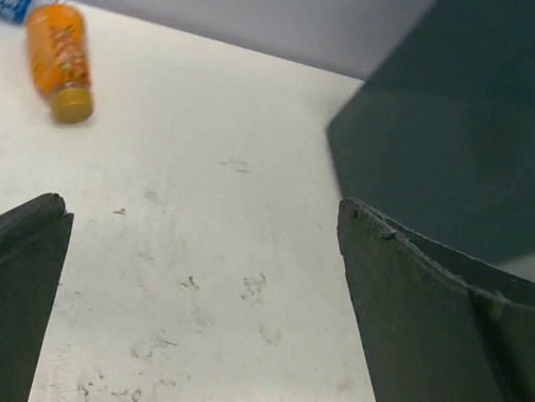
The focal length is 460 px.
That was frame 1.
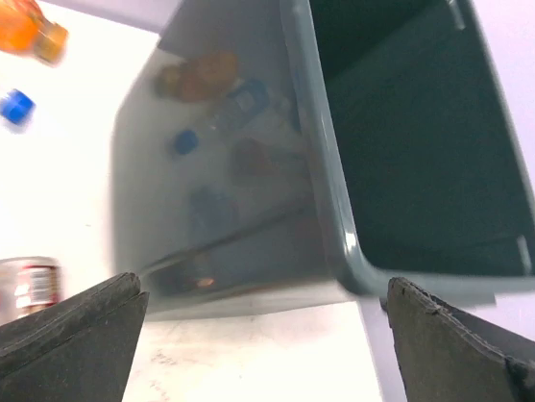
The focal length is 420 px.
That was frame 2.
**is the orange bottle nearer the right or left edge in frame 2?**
left

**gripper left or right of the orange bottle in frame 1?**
right

